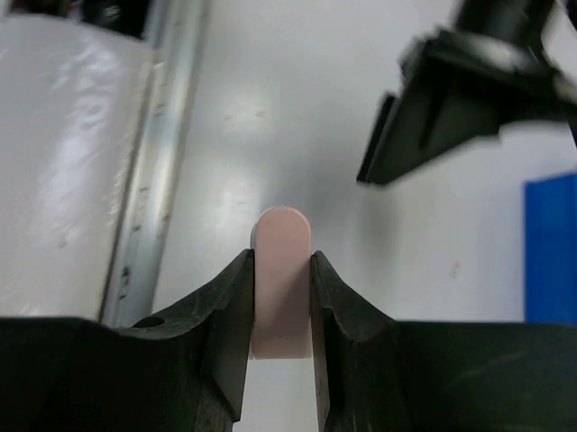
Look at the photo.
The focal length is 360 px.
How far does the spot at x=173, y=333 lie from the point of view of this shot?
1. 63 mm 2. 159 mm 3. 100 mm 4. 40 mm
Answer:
1
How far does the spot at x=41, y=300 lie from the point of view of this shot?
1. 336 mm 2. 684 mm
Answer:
1
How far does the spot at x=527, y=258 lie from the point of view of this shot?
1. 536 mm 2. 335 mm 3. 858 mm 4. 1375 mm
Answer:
1
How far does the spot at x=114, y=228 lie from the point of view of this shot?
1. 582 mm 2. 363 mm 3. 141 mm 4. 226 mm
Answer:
2
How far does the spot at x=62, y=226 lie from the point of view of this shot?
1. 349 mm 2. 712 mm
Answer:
1
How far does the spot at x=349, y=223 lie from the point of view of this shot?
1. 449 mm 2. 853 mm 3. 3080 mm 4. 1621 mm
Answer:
1
